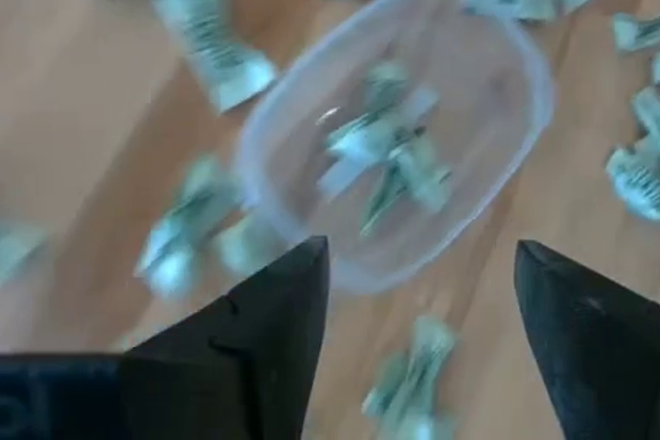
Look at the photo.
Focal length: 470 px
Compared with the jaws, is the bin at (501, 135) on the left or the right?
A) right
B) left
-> A
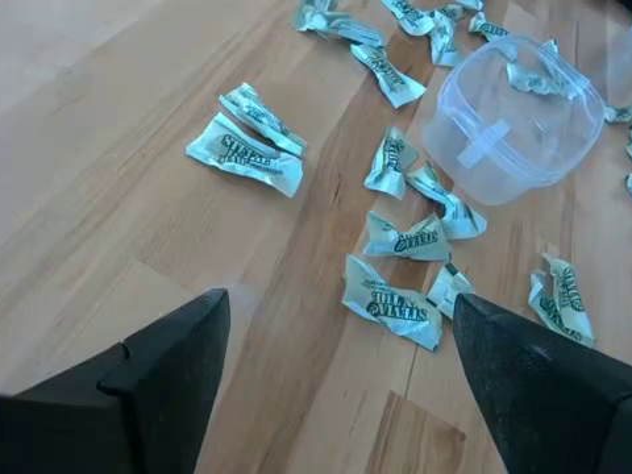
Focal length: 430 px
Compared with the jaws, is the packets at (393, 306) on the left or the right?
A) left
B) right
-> B
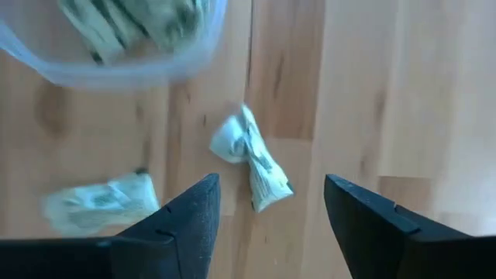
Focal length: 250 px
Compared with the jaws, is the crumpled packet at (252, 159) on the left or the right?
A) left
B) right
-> A
